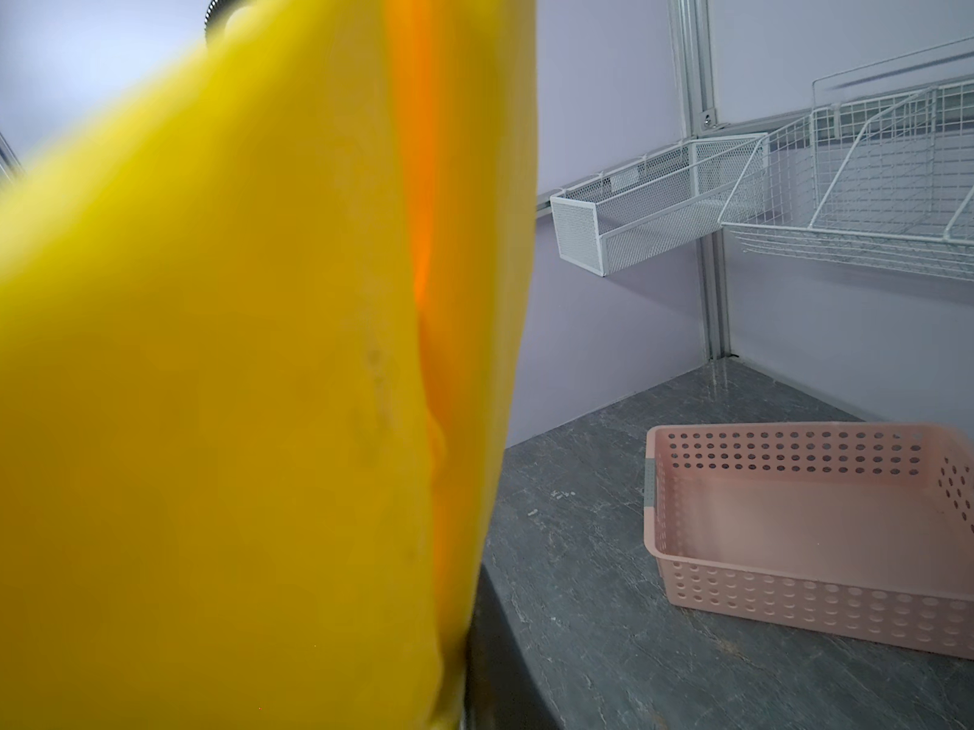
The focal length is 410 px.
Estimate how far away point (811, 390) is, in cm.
67.4
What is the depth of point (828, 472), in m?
0.506
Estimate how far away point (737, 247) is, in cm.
73.5
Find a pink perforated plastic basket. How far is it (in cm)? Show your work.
Location: (831, 528)
Opposite edges: (829, 632), (833, 423)
Apparent size = √((833 - 829)² + (632 - 423)²) = 209 px
Real size ≈ 22.3 cm
Depth = focal length × real size / apparent size = 410 × 22.3 / 209 = 43.7 cm
